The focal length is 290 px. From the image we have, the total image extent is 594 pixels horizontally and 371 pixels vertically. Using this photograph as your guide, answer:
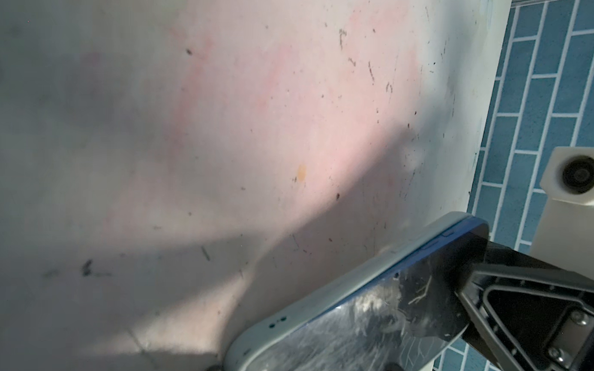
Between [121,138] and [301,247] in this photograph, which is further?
[301,247]

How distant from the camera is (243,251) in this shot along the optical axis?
0.311ft

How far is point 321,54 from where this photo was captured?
112 millimetres

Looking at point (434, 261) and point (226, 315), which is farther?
point (434, 261)

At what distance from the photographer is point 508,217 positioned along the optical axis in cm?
54.3

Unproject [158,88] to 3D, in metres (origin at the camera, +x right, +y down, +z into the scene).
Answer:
(-0.031, -0.020, 0.068)

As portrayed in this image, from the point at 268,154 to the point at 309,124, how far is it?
24 mm

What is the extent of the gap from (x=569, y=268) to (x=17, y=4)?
0.239 meters

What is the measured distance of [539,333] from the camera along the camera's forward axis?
0.437ft

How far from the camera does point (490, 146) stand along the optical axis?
564 mm

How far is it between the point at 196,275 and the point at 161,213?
2.1 centimetres

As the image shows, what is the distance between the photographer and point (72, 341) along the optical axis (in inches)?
2.34

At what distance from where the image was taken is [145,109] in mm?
66

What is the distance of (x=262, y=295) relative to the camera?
0.345 ft

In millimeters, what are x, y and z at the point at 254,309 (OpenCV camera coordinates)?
(-16, 43, 103)

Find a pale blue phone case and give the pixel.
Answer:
(345, 286)

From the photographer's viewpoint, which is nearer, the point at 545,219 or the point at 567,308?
the point at 567,308
